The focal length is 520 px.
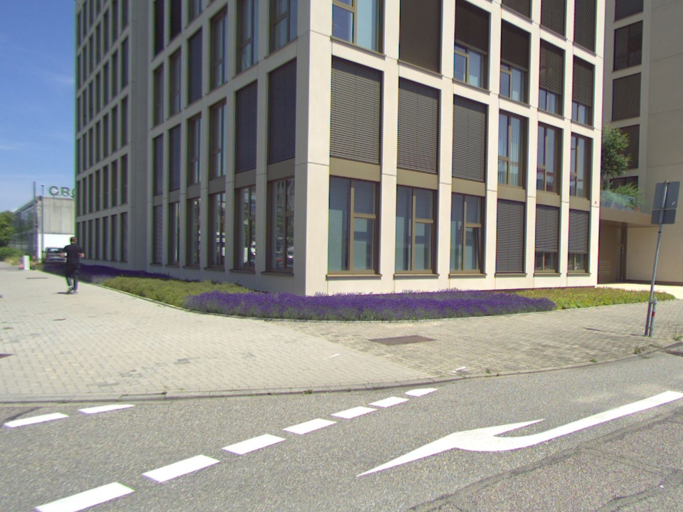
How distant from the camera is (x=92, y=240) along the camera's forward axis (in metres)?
41.6

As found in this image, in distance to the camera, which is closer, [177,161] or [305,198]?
[305,198]

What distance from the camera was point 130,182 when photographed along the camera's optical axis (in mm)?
32614

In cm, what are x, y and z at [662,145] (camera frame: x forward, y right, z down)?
(3343, 2170, -722)

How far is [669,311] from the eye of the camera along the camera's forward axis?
16102mm

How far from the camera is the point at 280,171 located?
17.0 m

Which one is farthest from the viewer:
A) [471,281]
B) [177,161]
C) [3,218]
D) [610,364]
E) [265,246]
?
[3,218]

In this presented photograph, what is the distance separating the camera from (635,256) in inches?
1369

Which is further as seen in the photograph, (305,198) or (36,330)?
(305,198)

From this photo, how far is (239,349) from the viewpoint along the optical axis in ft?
29.3

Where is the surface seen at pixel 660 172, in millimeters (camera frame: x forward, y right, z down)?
(33515, 21608, -5474)

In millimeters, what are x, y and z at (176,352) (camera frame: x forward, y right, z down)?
(8578, -2629, 1503)

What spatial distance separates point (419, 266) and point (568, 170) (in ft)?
32.5

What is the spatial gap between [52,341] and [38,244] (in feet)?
205

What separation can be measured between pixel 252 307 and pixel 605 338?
802cm

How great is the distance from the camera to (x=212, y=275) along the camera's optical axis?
21.6 metres

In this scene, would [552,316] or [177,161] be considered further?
[177,161]

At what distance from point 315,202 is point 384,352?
7673mm

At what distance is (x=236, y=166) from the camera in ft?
66.4

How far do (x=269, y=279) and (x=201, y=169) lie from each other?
296 inches

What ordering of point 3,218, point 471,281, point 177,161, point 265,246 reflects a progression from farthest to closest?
1. point 3,218
2. point 177,161
3. point 471,281
4. point 265,246

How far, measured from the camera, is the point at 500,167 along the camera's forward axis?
21.4 metres

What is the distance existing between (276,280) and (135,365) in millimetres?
9314
